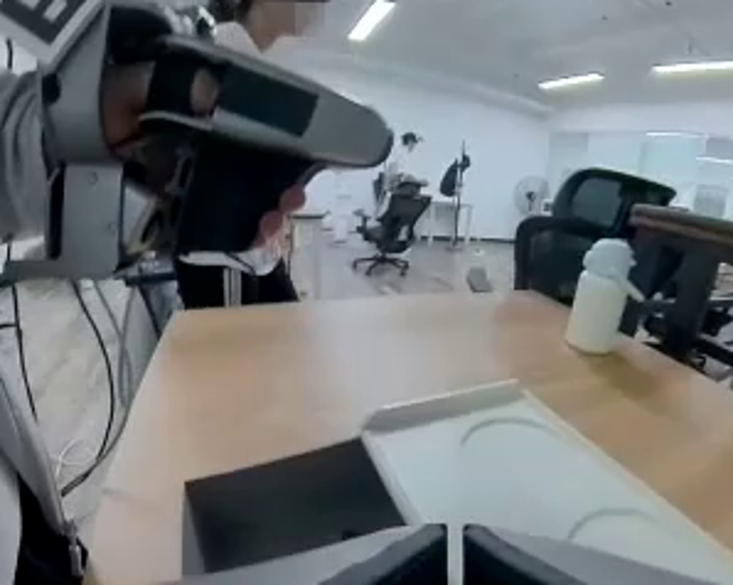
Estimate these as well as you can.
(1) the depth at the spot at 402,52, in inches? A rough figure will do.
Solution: 201 inches
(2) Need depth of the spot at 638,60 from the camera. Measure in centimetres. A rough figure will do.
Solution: 348 centimetres
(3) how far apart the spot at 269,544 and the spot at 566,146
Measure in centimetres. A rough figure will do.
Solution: 624 centimetres
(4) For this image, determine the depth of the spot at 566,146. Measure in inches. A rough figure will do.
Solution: 199 inches
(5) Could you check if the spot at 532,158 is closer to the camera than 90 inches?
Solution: No
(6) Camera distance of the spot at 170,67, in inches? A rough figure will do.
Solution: 6 inches
